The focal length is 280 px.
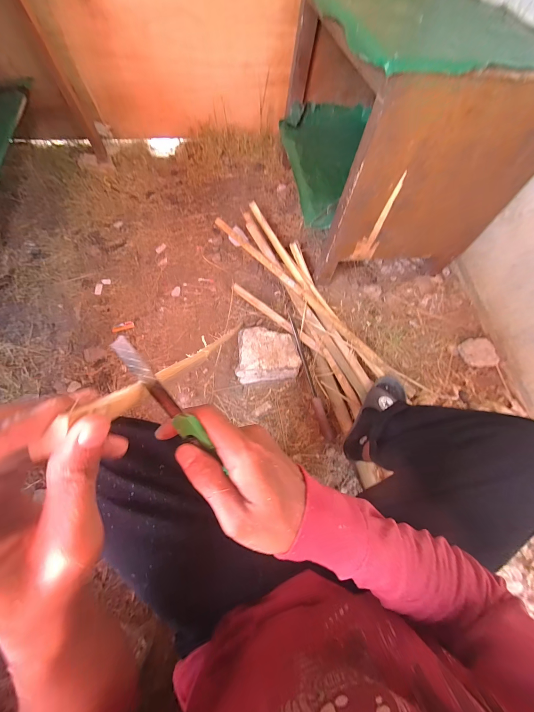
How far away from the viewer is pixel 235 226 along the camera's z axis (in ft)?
3.94

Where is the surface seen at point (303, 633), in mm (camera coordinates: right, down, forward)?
(40, 306, 306)

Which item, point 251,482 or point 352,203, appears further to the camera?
point 352,203

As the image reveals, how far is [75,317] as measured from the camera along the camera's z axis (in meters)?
1.01

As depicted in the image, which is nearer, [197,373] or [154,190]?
[197,373]

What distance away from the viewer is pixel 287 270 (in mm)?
1031

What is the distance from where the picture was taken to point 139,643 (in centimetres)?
62.3

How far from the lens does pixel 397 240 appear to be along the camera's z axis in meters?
0.91

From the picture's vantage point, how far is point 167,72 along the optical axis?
1.33 m

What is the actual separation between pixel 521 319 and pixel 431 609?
39.39 inches

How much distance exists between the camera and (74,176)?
127.3 cm

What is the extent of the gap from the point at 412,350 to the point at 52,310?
130.1 cm

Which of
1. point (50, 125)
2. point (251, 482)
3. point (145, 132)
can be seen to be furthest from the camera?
point (145, 132)

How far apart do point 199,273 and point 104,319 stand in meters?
0.40

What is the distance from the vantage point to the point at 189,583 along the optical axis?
0.35 m

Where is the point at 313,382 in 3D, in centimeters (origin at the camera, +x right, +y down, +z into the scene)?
(15.3, 8.7, 90.7)

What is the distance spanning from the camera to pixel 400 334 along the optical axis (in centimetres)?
96.5

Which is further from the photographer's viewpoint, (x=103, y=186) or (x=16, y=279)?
(x=103, y=186)

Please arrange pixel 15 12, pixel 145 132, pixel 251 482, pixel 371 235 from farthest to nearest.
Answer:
pixel 145 132
pixel 15 12
pixel 371 235
pixel 251 482

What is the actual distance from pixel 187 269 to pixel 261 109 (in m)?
0.99

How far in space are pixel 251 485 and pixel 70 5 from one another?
186.2cm

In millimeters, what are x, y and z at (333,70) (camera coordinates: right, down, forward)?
(280, -1201, 1169)

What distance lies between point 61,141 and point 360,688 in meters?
2.05
